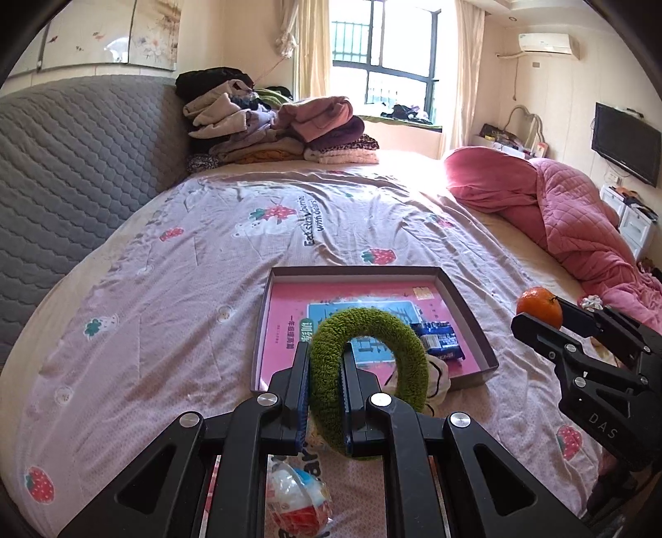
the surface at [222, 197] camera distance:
700 mm
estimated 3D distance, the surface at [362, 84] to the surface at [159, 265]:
3422 mm
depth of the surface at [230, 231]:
550 mm
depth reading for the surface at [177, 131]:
938 mm
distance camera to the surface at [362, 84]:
2565 mm
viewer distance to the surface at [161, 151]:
838 mm
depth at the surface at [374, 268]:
433 mm
